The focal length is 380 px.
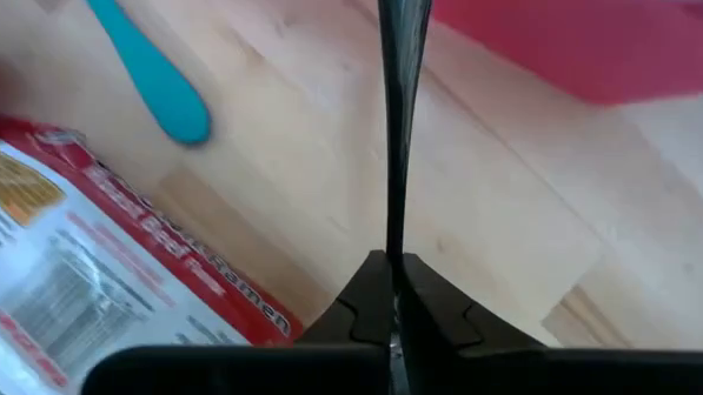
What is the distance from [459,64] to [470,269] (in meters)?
0.085

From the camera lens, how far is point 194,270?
0.406ft

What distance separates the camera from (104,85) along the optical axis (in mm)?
154

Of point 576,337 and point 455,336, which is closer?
point 455,336

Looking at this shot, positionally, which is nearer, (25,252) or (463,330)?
(463,330)

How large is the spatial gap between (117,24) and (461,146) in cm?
14.1

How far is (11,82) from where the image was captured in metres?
0.153

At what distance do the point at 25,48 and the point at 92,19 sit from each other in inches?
1.11

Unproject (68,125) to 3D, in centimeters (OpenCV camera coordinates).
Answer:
(-11.2, -2.9, 15.3)

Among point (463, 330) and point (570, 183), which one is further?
point (570, 183)

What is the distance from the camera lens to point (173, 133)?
0.149 m

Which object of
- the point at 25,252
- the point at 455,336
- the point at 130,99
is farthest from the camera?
the point at 130,99

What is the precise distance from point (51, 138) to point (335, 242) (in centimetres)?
10.2

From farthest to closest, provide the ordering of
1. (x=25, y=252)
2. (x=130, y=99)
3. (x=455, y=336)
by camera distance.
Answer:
(x=130, y=99) → (x=25, y=252) → (x=455, y=336)

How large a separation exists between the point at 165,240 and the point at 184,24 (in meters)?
0.089

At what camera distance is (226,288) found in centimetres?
12.8

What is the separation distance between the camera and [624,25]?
0.156m

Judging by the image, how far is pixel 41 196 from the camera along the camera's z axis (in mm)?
113

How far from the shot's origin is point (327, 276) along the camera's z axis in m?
0.156

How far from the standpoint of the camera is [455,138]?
0.517 feet

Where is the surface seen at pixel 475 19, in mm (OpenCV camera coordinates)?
(51, -73, 156)

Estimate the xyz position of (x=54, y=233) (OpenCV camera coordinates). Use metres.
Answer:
(-0.085, 0.010, 0.111)

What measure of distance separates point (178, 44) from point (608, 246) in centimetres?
19.6
